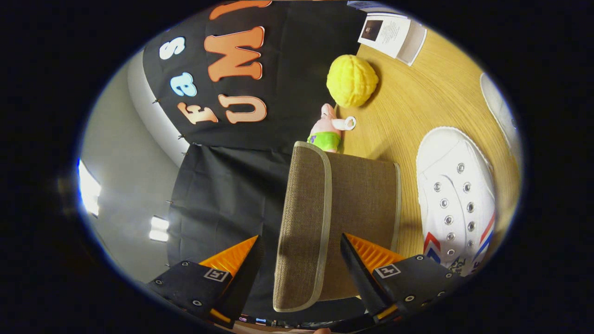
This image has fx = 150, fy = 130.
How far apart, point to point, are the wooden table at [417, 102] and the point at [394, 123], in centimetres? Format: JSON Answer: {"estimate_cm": 7.5}
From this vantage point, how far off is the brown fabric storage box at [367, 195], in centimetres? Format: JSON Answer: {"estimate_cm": 18.5}
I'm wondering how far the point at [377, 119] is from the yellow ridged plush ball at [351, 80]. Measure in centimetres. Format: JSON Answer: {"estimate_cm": 11.6}
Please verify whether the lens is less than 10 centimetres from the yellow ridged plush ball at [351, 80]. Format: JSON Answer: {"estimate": false}
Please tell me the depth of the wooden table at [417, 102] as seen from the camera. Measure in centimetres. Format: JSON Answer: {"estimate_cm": 15.7}
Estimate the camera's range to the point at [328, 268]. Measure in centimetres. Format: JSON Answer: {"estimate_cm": 14.3}
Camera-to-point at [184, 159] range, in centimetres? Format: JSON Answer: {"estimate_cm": 117.3}
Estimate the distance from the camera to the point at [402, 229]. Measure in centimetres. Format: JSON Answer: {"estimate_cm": 17.2}
